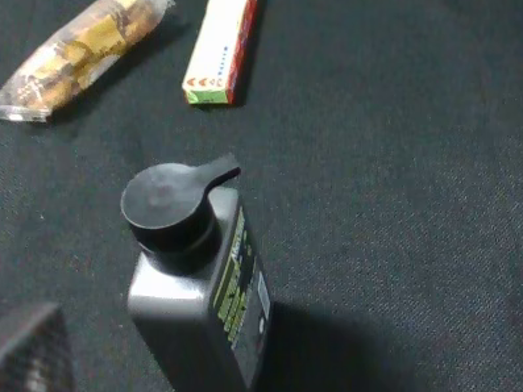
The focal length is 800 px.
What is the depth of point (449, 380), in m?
0.39
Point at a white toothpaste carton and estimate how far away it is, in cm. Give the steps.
Pixel: (215, 63)
Edge pixels: (200, 30), (246, 41)
Apparent size = sqrt((246 - 200)**2 + (41 - 30)**2) = 47 px
Actual size ~ 3.2 cm
Distance from the camera = focal length * actual size / apparent size = 800 * 3.2 / 47 = 54.5 cm
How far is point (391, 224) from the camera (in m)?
0.46
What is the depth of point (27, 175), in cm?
50.0
